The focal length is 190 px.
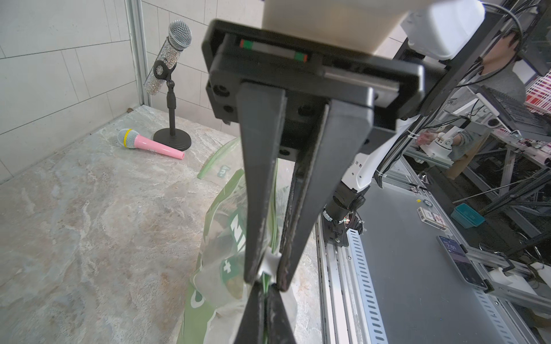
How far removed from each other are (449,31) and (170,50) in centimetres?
52.2

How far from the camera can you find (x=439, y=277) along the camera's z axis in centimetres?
55.1

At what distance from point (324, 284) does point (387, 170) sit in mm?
598

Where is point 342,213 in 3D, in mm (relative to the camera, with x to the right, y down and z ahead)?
(211, 90, 542)

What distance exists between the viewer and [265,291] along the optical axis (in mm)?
85

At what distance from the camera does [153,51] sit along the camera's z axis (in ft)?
2.23

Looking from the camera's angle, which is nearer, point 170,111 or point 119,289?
point 119,289

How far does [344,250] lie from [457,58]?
42.6 cm

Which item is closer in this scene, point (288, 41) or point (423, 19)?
point (288, 41)

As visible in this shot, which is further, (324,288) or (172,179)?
(172,179)

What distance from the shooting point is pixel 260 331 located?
6.4 centimetres

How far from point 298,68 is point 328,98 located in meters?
0.02

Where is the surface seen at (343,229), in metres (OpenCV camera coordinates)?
(0.217, 0.133, 0.549)

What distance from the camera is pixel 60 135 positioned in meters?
0.50

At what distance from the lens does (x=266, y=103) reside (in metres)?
0.08

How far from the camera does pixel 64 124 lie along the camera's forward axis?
1.642 feet

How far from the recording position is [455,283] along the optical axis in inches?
21.78

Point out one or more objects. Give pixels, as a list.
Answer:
- white zip slider [269, 262]
- bag [226, 238]
